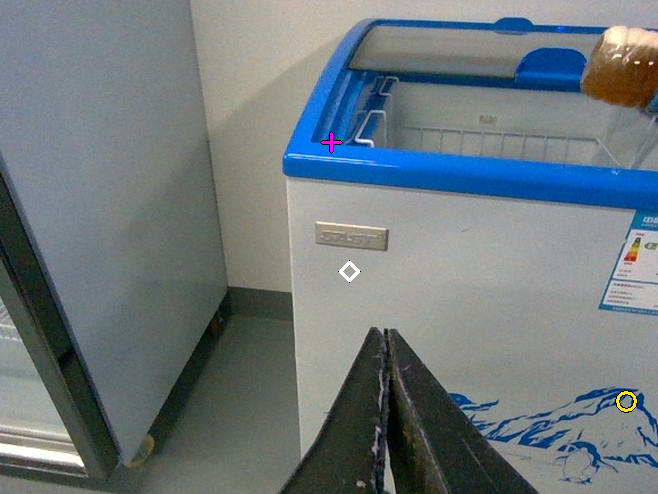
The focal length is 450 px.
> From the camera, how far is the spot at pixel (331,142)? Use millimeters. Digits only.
437
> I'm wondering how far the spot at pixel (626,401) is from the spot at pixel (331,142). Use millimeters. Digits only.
411
